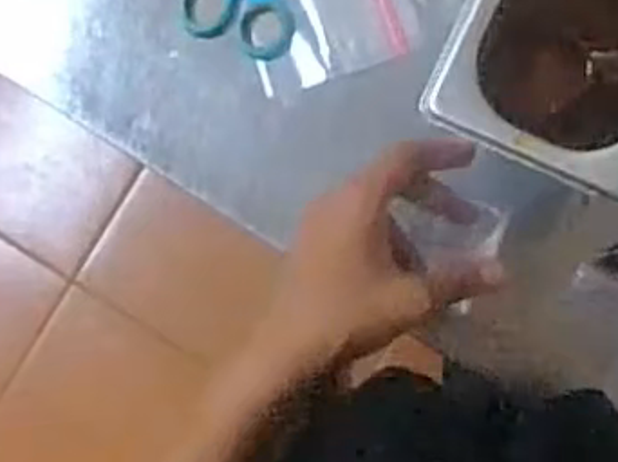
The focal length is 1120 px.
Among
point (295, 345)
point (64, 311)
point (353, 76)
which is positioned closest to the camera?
point (295, 345)

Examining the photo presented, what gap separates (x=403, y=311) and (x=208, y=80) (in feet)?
0.740

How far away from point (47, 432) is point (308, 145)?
1043 millimetres

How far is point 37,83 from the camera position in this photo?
69.0cm

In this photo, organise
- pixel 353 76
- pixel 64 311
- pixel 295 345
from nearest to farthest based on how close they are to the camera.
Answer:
pixel 295 345 → pixel 353 76 → pixel 64 311

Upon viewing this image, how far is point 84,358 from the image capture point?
1553 millimetres

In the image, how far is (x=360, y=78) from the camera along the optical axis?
2.192 feet

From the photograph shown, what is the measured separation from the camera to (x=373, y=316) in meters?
0.512

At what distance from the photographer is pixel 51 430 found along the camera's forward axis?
158.7 centimetres

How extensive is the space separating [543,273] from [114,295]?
3.197 feet

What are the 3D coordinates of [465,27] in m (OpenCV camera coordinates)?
(0.074, -0.096, 0.528)

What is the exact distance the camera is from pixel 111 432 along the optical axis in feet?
5.205

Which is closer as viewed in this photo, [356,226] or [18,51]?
[356,226]

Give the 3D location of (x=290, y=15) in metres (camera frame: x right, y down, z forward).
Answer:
(-0.011, -0.129, 0.672)

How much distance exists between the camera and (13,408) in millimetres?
1596

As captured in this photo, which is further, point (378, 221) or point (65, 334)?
point (65, 334)

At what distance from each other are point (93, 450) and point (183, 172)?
1.000 meters

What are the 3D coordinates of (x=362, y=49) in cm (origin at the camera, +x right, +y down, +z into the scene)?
(3.2, -10.8, 66.7)

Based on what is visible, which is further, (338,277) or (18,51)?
(18,51)

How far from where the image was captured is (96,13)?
681 mm

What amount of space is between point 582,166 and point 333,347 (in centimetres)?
14.3

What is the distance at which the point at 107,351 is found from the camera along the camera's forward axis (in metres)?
1.557

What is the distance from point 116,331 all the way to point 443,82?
1.098 m
